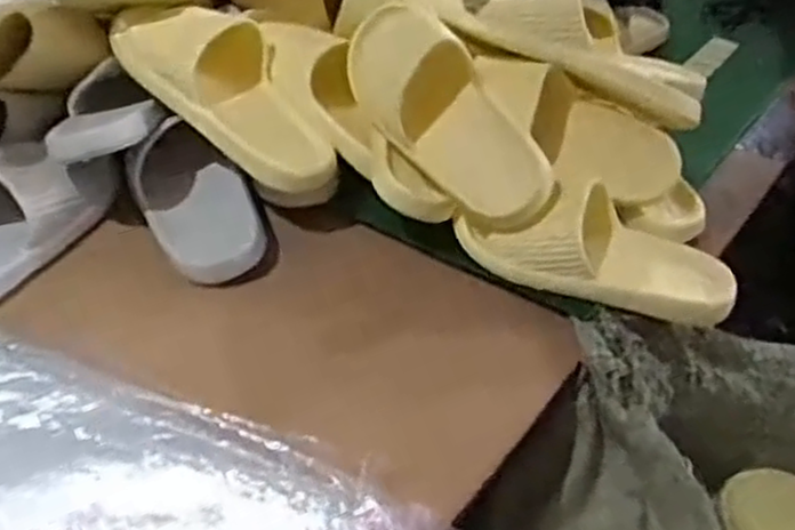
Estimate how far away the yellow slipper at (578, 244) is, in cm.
77.0
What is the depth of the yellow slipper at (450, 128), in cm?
77.2
